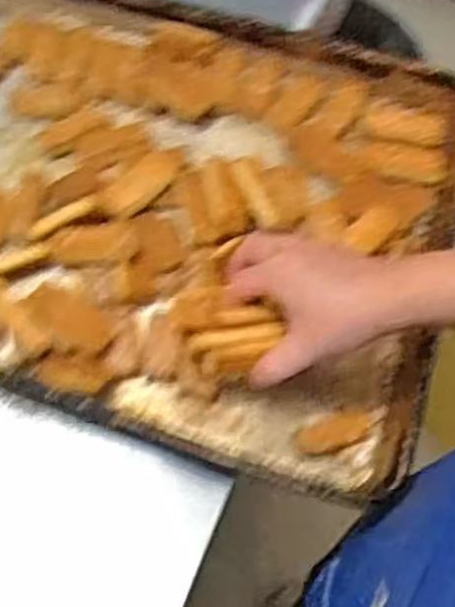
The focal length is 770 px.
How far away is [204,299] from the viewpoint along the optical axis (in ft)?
2.00

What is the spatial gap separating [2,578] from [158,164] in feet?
1.16

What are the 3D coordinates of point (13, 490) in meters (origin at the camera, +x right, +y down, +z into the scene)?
(-0.164, 0.141, 0.592)

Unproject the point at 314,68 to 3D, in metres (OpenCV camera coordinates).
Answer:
(0.082, -0.225, 0.729)

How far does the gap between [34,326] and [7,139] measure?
0.699ft

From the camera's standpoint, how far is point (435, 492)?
0.50 meters

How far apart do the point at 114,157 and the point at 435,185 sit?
28.6 centimetres

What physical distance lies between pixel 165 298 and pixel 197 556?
0.639 feet

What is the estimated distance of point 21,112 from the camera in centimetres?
71.3

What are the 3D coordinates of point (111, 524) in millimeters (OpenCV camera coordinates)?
(-88, 163, 593)

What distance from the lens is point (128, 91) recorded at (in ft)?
2.37

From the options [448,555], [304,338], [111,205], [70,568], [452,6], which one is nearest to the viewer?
[448,555]

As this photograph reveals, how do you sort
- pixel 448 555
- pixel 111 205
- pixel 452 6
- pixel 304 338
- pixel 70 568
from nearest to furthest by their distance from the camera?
pixel 448 555, pixel 304 338, pixel 70 568, pixel 111 205, pixel 452 6

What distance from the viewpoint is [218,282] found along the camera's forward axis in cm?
61.2

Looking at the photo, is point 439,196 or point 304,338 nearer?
point 304,338

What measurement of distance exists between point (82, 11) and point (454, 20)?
1277 mm

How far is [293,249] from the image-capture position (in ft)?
1.84

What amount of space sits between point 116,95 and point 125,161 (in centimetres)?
8.1

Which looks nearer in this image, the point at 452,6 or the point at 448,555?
the point at 448,555

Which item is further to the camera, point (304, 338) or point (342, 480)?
point (342, 480)

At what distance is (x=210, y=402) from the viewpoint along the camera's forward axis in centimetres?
61.0

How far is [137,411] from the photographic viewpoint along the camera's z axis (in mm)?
608

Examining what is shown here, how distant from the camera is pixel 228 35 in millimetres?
736
